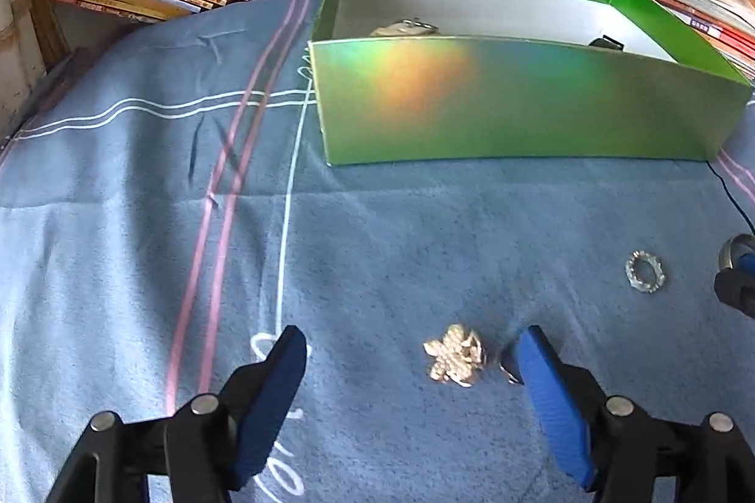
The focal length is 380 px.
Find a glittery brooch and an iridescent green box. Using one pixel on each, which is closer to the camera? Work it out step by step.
Glittery brooch: pixel (454, 361), depth ≈ 12.7 cm
Iridescent green box: pixel (522, 107), depth ≈ 17.1 cm
Comparison: 12.7 < 17.1
Answer: glittery brooch
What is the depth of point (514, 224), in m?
0.177
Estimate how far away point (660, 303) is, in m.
0.151
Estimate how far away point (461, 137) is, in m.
0.186
